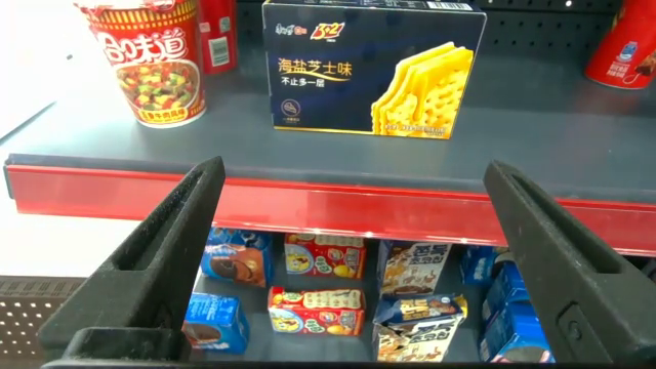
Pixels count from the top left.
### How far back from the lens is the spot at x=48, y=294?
Roughly 23.0 cm.

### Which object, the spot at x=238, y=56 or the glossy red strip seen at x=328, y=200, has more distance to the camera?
It's the spot at x=238, y=56.

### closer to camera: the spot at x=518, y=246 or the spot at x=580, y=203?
The spot at x=518, y=246 is closer to the camera.

